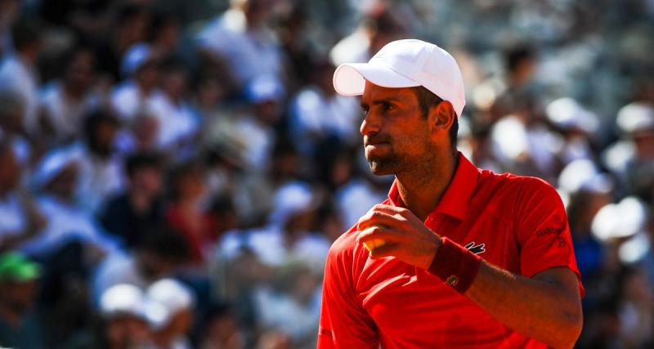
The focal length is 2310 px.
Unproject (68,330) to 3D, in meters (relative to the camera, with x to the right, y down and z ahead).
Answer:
(-1.54, 0.93, 13.77)

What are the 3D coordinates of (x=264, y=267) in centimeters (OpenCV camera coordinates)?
(-45, 67, 1661)

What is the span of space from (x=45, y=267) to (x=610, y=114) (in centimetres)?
1448

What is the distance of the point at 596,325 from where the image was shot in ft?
60.4

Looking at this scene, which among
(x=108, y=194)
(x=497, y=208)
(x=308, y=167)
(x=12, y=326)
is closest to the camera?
(x=497, y=208)

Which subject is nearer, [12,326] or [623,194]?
[12,326]

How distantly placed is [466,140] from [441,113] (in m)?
13.6

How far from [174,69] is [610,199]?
4.52 meters

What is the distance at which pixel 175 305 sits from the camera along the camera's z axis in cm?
1410

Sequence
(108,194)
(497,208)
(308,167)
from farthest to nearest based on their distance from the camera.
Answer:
(308,167)
(108,194)
(497,208)

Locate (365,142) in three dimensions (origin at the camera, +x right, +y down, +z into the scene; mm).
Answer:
(113, -93, 6742)

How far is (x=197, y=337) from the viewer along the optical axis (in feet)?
50.7

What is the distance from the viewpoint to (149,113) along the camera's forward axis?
1795cm

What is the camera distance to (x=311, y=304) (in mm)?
17016

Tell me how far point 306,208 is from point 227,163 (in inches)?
39.8

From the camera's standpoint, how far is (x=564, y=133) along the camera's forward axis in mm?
23750

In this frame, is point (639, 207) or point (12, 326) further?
point (639, 207)

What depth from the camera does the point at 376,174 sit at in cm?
670

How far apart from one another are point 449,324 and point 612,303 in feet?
40.1

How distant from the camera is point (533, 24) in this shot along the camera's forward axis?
30.4 meters

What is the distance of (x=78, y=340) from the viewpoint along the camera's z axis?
13523mm

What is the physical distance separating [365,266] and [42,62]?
11.7 meters

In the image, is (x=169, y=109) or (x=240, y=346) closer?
(x=240, y=346)
